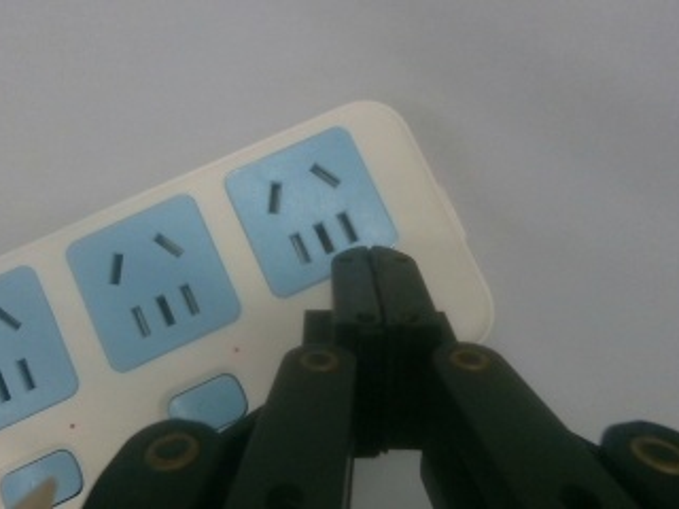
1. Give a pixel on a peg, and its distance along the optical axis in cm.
I'd need a view that shows the peg, and this one doesn't.
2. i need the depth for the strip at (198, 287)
~11.0 centimeters
